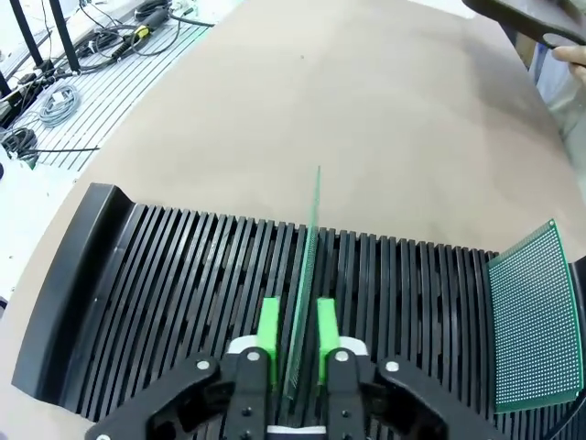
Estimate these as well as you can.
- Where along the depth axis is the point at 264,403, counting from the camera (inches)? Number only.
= 3.1
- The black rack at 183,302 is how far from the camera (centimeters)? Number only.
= 22.1
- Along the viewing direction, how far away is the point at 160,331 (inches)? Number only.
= 8.4
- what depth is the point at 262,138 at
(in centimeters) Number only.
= 33.6
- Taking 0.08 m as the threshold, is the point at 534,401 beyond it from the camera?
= yep
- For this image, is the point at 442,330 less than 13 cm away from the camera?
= nope
